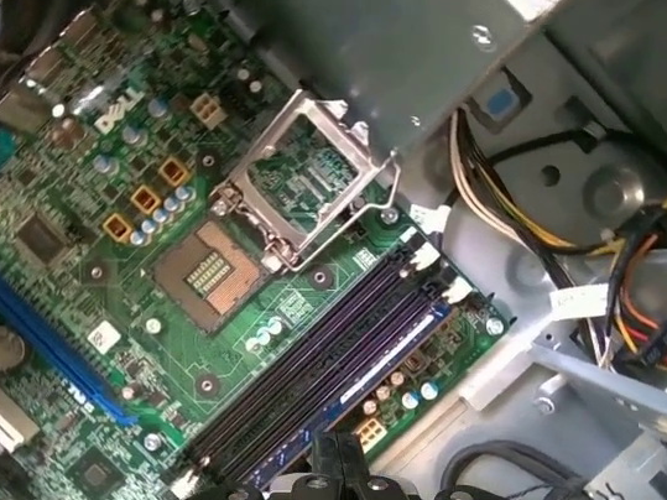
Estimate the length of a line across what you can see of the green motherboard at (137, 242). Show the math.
True size ≈ 20.0 cm
Edges: (7, 394), (278, 80)
Size in pixels = sqrt((278 - 7)^2 + (394 - 80)^2) = 415 px
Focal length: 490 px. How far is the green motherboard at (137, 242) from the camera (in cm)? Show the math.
Depth = focal length * true size / size in pixels = 490 * 20.0 / 415 = 23.6 cm
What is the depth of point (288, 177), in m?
0.228
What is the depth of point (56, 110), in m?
0.225
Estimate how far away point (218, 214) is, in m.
0.228
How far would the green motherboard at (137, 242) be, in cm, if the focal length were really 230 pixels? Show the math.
Depth = focal length * true size / size in pixels = 230 * 20.0 / 415 = 11.1 cm
